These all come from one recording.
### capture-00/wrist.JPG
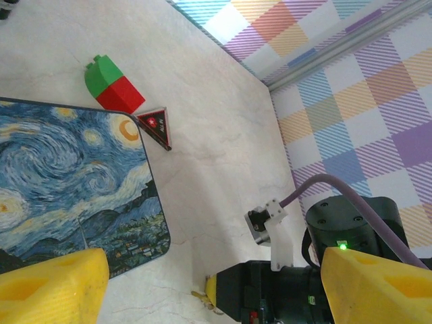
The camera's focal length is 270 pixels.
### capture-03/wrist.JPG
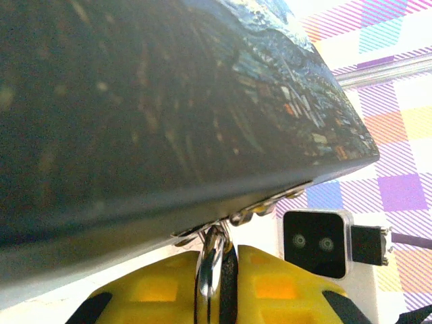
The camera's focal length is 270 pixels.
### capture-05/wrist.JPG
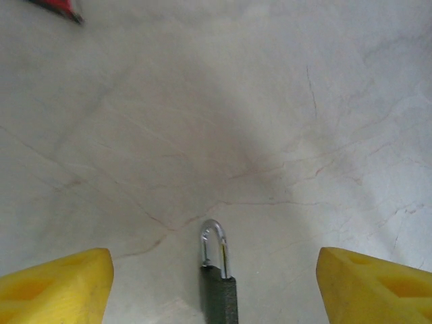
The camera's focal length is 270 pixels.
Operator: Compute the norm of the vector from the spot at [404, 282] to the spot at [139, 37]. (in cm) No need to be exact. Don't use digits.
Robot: Seventeen centimetres.
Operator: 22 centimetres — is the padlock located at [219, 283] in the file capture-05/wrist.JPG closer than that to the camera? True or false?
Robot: True.
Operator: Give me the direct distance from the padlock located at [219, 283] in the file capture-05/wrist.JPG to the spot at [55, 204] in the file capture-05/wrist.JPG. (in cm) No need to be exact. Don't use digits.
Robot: Nine centimetres.
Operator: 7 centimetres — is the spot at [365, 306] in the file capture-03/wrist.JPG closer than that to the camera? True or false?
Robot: False.
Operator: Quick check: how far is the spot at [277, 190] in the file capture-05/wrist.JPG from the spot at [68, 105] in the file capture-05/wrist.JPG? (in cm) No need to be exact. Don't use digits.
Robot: Fourteen centimetres.
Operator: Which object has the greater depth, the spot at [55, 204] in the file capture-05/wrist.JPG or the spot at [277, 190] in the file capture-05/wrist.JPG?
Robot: The spot at [277, 190] in the file capture-05/wrist.JPG.
